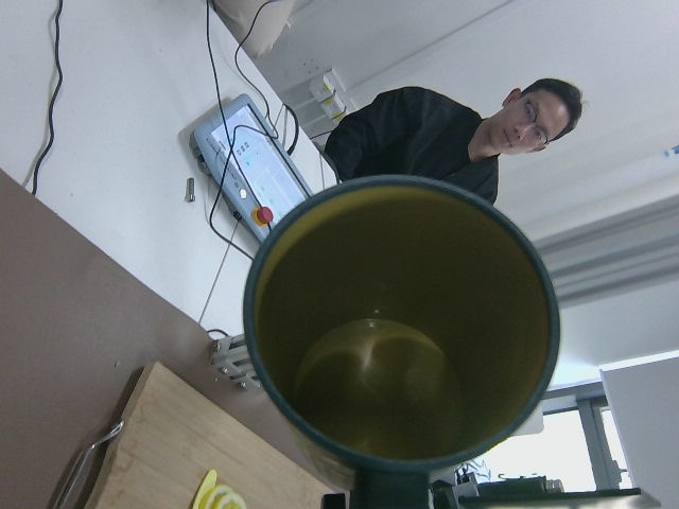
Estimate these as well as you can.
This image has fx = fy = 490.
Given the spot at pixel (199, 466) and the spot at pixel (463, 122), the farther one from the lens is the spot at pixel (463, 122).
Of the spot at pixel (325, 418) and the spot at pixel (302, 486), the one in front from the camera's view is the spot at pixel (325, 418).
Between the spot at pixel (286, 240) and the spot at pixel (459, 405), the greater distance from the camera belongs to the spot at pixel (459, 405).
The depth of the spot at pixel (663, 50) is 82.9 inches.
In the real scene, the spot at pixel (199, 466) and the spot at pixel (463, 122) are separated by 48.4 inches, point to point.
